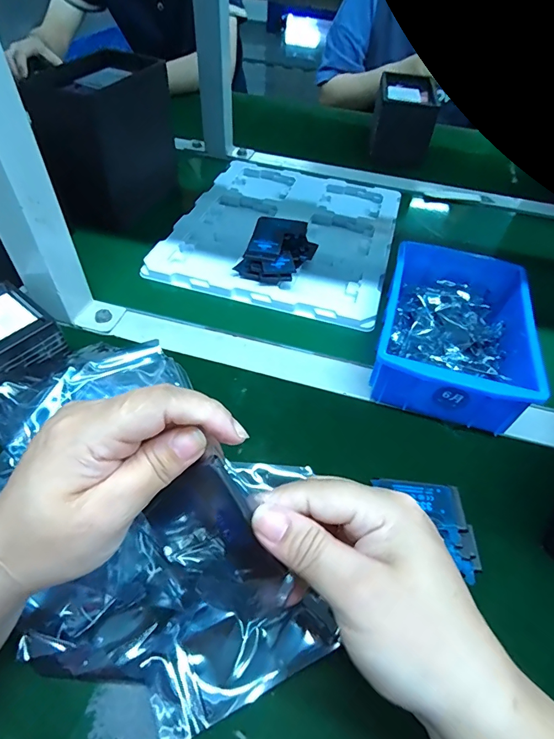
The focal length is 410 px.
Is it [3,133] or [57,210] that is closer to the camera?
[3,133]

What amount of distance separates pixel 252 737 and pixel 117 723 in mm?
75

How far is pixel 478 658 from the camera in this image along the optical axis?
5.71 inches

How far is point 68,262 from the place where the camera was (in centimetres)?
40.3

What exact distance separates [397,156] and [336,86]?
422 mm

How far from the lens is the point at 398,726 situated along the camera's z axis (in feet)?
0.751

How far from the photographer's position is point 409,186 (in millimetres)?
671

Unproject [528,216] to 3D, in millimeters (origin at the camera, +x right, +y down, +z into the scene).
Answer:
(384, -233, 631)

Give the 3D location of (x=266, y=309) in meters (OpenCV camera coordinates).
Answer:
(-0.013, -0.072, 0.500)

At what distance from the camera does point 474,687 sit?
143 mm

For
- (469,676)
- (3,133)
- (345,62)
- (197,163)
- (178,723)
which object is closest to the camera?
(469,676)

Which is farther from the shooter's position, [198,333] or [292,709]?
[198,333]

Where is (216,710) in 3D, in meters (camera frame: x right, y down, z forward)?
(-0.034, 0.189, 0.229)

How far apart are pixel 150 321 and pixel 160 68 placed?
1.124 feet

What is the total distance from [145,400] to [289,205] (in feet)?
1.682

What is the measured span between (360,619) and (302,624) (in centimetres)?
11.7

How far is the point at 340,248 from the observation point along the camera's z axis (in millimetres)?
546

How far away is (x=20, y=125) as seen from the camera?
0.313m

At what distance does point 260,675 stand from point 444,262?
0.427 meters

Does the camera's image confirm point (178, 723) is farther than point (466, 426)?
No

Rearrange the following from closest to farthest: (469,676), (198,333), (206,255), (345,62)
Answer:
(469,676) → (198,333) → (206,255) → (345,62)

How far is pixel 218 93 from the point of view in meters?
0.674

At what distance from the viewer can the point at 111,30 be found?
3.706ft
